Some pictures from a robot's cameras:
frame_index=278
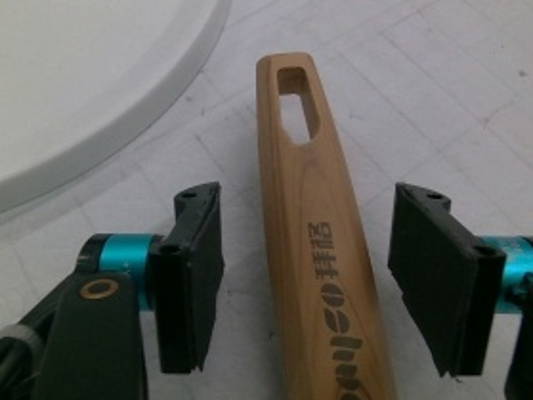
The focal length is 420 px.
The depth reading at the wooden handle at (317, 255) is 0.091m.
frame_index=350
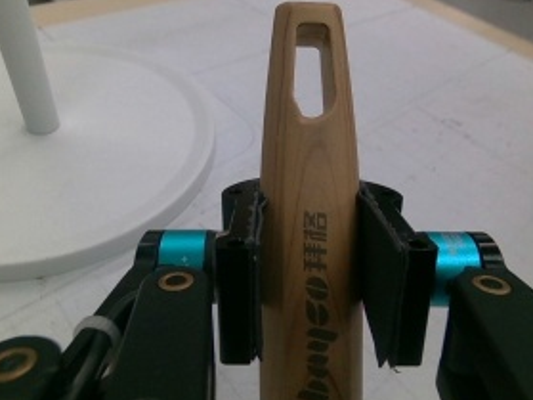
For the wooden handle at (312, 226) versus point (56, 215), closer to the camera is the wooden handle at (312, 226).
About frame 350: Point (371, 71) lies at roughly 0.375m from the camera.
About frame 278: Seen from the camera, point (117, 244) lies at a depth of 0.077m.
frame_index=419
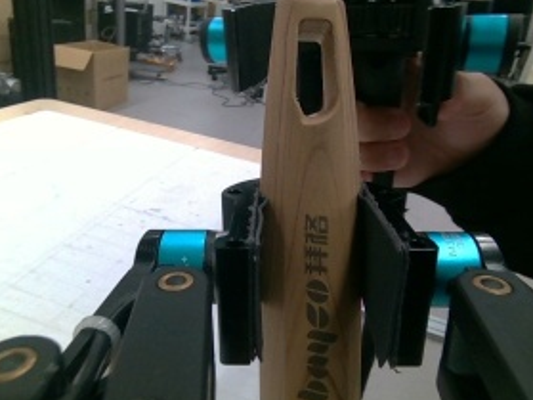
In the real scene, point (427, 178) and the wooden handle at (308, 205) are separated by 0.199m, point to point.
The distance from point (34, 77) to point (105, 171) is 1.057m.
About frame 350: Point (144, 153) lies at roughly 0.250m from the camera.
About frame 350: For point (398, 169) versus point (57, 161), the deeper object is point (398, 169).
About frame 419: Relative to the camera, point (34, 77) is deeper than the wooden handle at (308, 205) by 1.228m.
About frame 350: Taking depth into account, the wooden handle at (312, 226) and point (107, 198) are 0.170m apart.
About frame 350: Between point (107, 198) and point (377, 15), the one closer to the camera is point (107, 198).
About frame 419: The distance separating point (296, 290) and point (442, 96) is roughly 0.116m.
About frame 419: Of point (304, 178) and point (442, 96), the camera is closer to point (304, 178).
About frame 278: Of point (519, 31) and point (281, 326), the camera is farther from point (519, 31).
